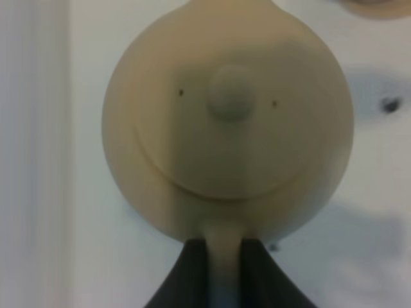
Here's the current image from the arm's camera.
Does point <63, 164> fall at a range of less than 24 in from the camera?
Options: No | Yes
Yes
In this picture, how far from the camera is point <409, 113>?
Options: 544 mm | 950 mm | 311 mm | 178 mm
178 mm
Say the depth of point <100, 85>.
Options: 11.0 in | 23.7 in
11.0 in
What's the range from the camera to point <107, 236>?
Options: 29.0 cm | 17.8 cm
29.0 cm
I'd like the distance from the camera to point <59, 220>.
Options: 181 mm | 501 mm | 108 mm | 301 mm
301 mm
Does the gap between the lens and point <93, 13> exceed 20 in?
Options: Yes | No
No
